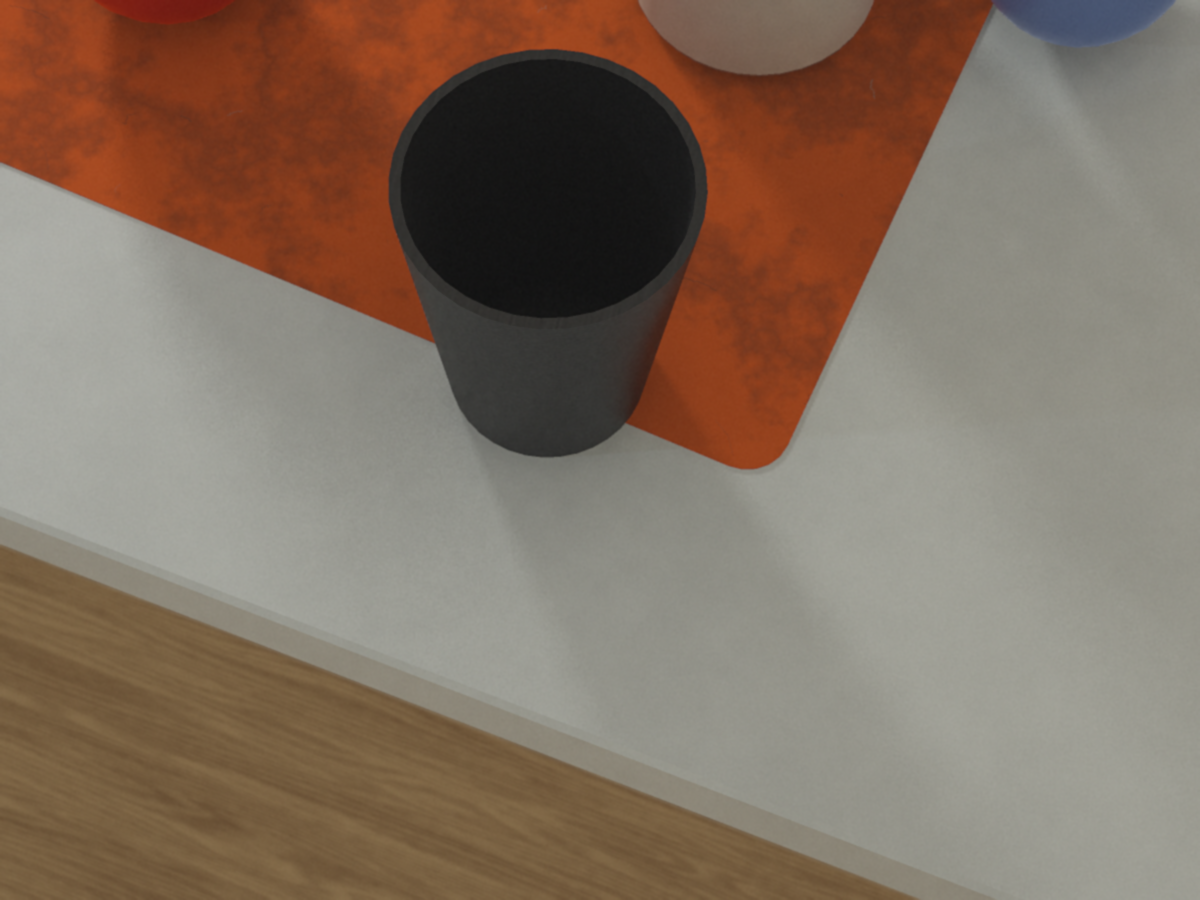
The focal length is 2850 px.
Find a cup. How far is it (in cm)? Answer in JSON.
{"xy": [547, 236], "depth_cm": 79.4}
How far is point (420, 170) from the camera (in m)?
0.730
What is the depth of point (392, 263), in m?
0.820
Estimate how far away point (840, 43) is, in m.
0.844
